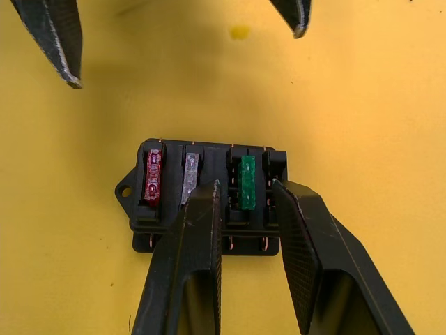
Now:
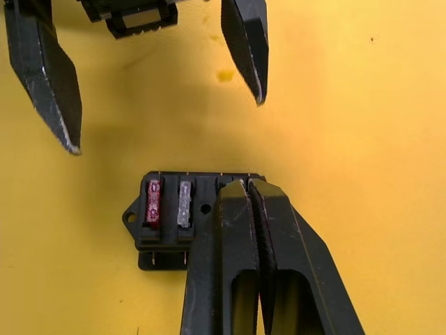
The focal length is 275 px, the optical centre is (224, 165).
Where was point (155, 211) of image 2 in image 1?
[154, 187]
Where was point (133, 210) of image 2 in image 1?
[128, 183]
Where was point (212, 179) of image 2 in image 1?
[224, 151]
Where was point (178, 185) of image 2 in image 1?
[183, 157]
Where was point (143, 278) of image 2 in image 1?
[138, 261]
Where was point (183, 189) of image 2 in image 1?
[189, 162]
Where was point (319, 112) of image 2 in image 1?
[346, 81]
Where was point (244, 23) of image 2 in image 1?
out of view
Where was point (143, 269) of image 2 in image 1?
[138, 250]
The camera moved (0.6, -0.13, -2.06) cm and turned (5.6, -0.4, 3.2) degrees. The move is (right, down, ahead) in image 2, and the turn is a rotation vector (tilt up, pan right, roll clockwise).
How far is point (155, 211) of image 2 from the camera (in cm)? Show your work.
Match in image 1: (154, 187)
Lens distortion: small
Corrected for the turn = (154, 187) rotated by (-5.6, 0.4, -3.2) degrees = (157, 218)
Disparity in y = 218 - 211 = 7 px, too small to triangulate
Depth by eye ≈ 12.3 cm
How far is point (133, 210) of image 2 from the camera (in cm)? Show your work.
Match in image 1: (128, 183)
Lens distortion: small
Corrected for the turn = (128, 183) rotated by (-5.6, 0.4, -3.2) degrees = (131, 216)
Disparity in y = 216 - 210 = 6 px, too small to triangulate
Depth by eye ≈ 13.8 cm
